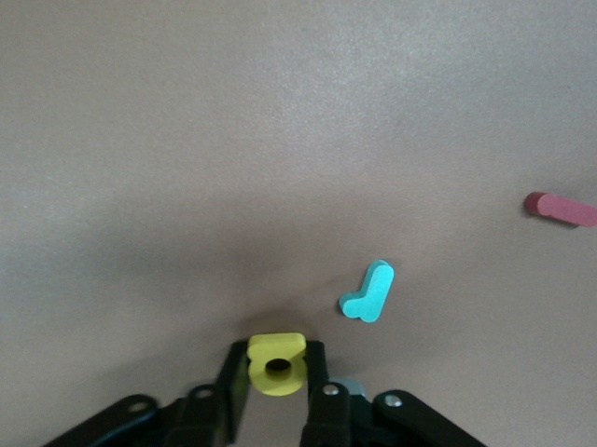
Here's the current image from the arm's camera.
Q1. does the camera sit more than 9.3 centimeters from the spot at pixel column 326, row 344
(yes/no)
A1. yes

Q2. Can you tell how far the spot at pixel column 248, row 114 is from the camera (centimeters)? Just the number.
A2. 13.9

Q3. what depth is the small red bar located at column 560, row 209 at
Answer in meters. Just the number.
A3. 0.146

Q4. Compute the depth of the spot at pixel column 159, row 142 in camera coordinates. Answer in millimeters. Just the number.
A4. 139

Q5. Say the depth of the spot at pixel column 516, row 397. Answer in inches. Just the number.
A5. 6.6

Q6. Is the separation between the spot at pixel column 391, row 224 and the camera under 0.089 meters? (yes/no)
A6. no

